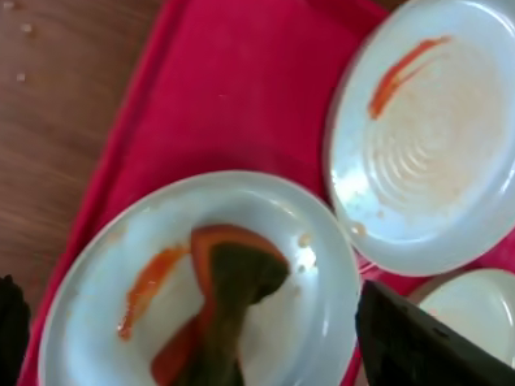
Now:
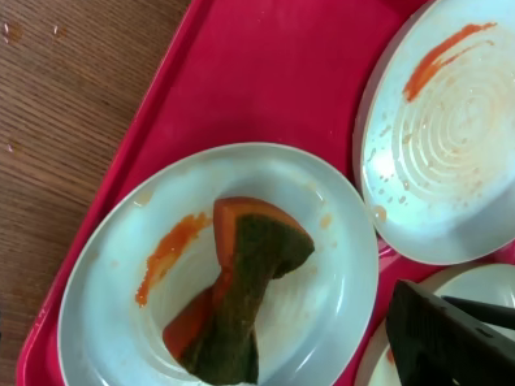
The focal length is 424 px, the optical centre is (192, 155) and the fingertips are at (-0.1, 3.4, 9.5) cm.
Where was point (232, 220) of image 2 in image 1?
[207, 249]
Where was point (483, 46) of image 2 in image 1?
[440, 60]
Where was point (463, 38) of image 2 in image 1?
[420, 54]
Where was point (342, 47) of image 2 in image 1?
[303, 72]
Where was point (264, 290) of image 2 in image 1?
[243, 317]
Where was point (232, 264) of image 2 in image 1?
[212, 292]
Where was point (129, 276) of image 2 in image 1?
[110, 312]
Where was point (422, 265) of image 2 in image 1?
[405, 278]
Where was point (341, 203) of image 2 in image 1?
[315, 223]
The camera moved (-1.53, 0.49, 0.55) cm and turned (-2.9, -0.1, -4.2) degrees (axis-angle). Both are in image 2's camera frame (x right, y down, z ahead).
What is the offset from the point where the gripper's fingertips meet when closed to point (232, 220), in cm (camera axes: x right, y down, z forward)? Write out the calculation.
Same point in image 1: (207, 249)
Lens distortion: small
Without the rotation = (207, 249) rotated by (2.9, 0.1, 4.2) degrees = (202, 228)
Parallax in x = 202 - 232 = -30 px
Pixels from centre = 202 - 192 = 10 px
Depth = (focal length * move right - pixels from centre * move ahead) / parallax = (424 * (-1.53) - 10 * 0.55) / (-30) = (-648.72 - 5.5) / (-30) = -654.22 / (-30) = 21.8 cm
Right of the camera = (x - centre x) * depth / focal length = (232 - 192) * 21.8 / 424 = 2.1 cm
Down from the camera = (y - centre y) * depth / focal length = (220 - 155) * 21.8 / 424 = 3.3 cm
Offset = (right, down, depth) - fingertips = (2.1, 3.3, 21.8) - (-0.1, 3.4, 9.5) = (2.2, -0.1, 12.3) cm
Would closing now pinch that exact spot? no
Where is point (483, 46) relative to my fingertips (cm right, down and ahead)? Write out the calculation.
Same point in image 1: (440, 60)
Lens distortion: small
Without the rotation = (440, 60) rotated by (2.9, 0.1, 4.2) degrees = (451, 56)
Parallax in x = 451 - 483 = -32 px
Pixels from centre = 451 - 192 = 259 px
Depth = (focal length * move right - pixels from centre * move ahead) / parallax = (424 * (-1.53) - 259 * 0.55) / (-32) = (-648.72 - 142.45) / (-32) = -791.17 / (-32) = 24.7 cm
Right of the camera: about 17.2 cm
Down from the camera: about -6.5 cm
Offset = (right, down, depth) - fingertips = (17.2, -6.5, 24.7) - (-0.1, 3.4, 9.5) = (17.3, -9.9, 15.2) cm
Would closing now pinch that exact spot? no
